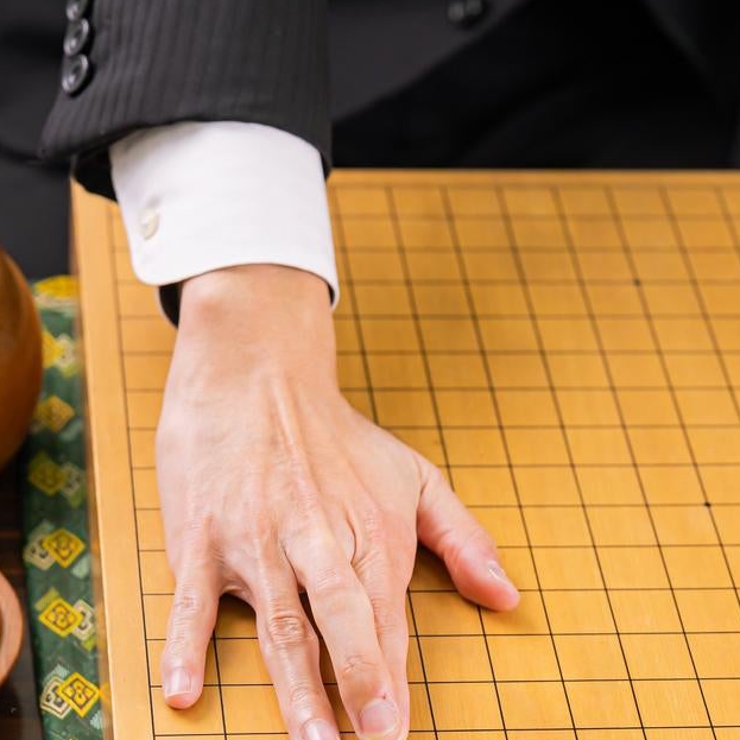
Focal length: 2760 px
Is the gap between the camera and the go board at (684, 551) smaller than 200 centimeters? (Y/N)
Y.
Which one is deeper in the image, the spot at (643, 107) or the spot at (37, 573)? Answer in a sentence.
The spot at (643, 107), it's more distant.
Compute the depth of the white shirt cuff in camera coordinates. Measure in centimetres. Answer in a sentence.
The depth is 102.9 centimeters.
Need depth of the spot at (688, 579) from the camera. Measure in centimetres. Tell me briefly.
96.3 centimeters.
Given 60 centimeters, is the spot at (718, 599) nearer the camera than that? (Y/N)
N.
